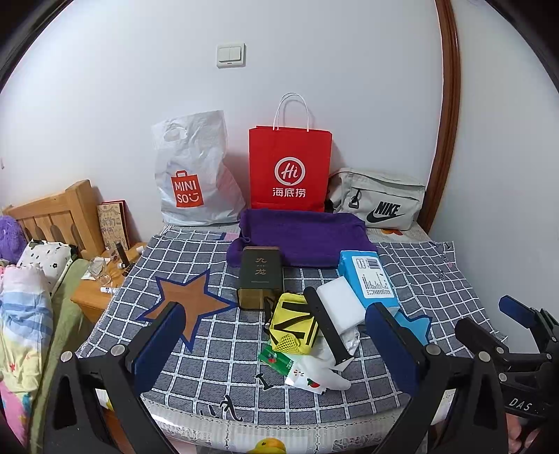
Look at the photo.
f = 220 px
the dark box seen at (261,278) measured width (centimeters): 8
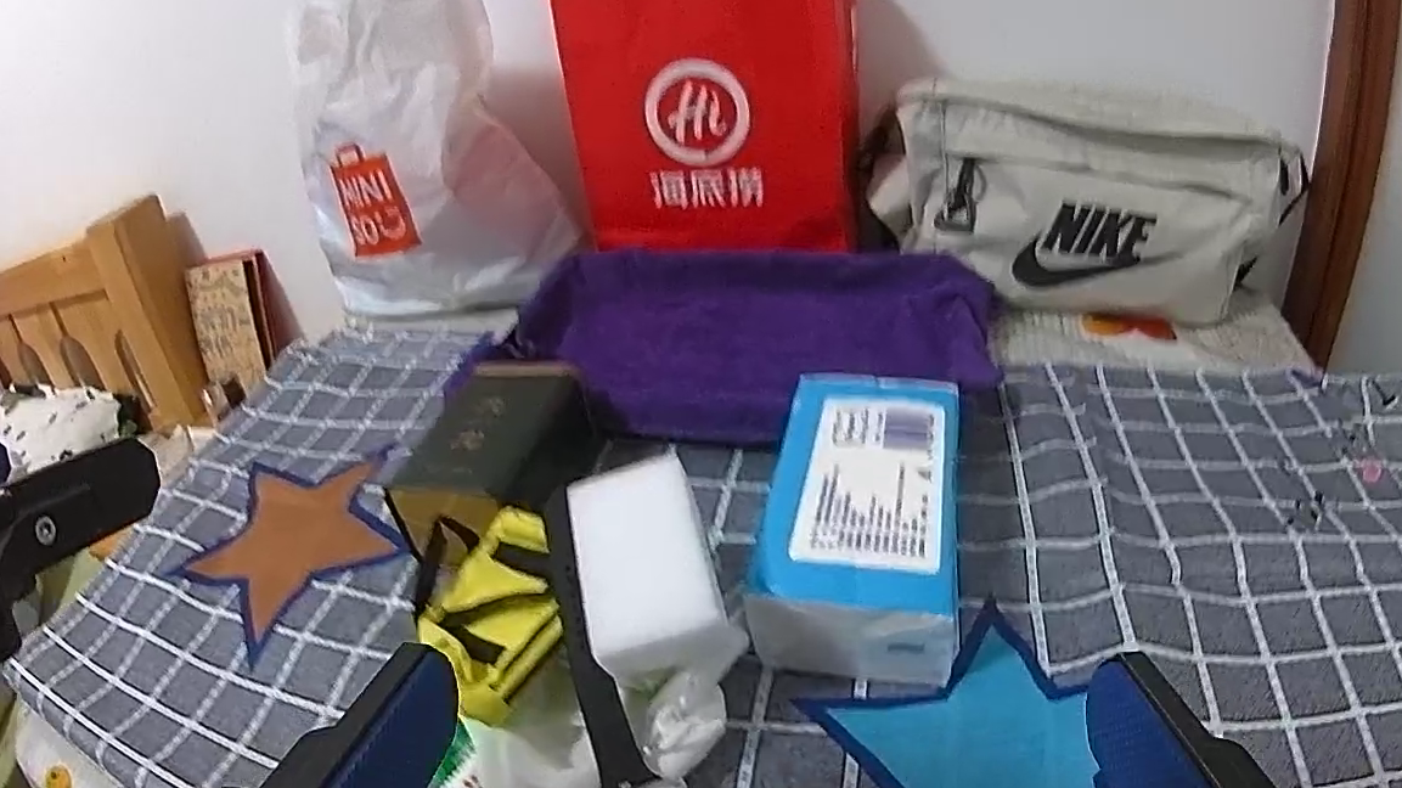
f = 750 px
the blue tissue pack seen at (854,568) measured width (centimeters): 9
